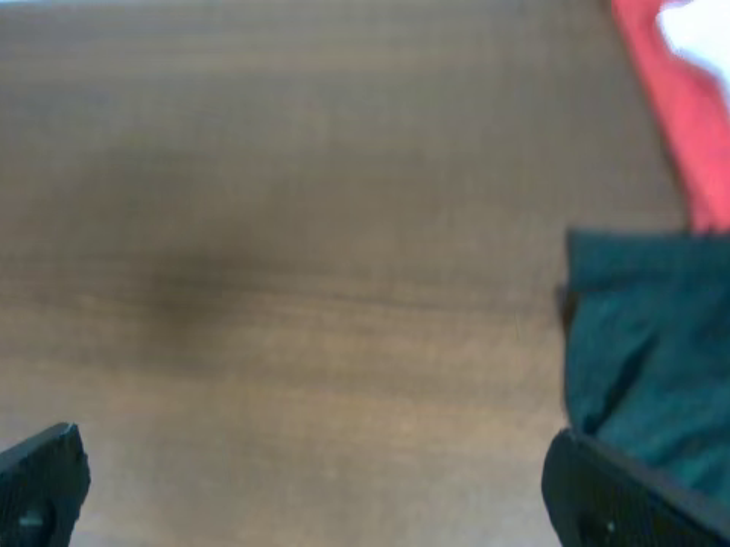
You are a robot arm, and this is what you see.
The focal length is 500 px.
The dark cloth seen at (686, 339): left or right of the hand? right
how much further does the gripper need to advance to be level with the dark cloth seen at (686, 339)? about 21.6cm
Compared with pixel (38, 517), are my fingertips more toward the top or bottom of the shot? top
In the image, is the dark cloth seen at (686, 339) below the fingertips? no
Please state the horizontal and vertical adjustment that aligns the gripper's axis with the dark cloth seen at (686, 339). right: 25.3cm, then down: 11.0cm
